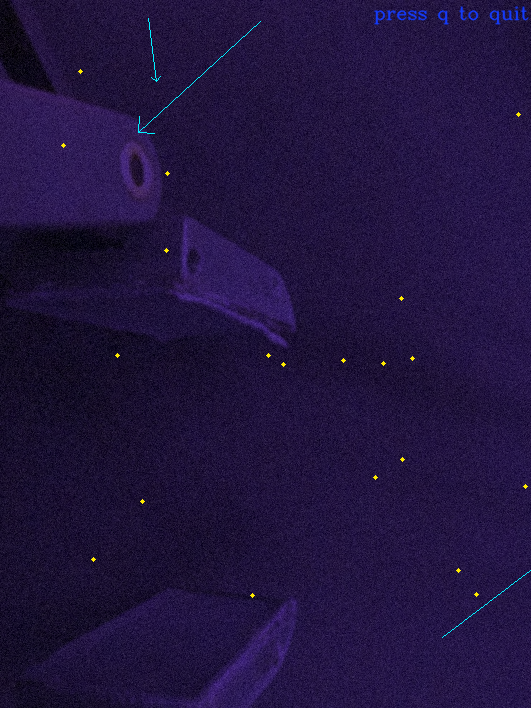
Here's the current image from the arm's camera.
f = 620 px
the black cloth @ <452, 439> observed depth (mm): 148
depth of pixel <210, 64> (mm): 113
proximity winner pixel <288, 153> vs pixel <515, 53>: pixel <288, 153>
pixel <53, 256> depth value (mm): 72
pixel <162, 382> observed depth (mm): 101
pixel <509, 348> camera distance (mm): 158
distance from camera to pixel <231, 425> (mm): 107
